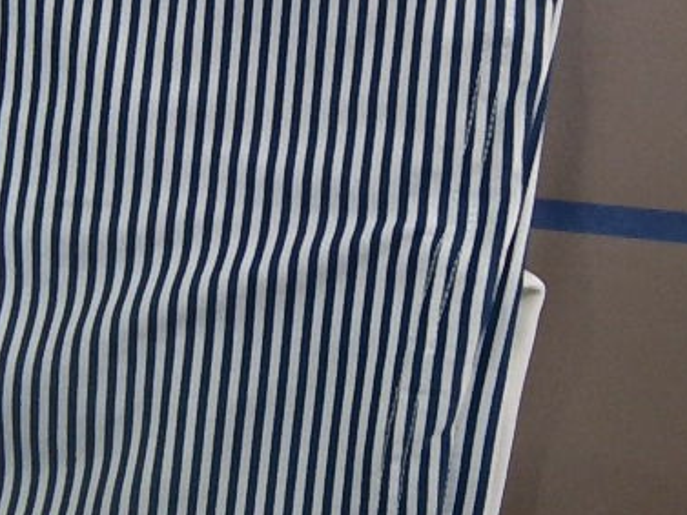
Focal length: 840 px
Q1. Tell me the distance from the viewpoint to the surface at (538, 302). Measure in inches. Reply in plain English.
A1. Estimated at 11.0 inches.

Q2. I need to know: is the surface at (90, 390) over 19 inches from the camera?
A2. nope

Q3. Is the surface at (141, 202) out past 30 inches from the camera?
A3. nope

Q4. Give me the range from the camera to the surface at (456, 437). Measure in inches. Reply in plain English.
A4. Maybe 11.2 inches.

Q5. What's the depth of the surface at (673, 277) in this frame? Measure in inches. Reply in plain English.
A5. It's 10.9 inches away.

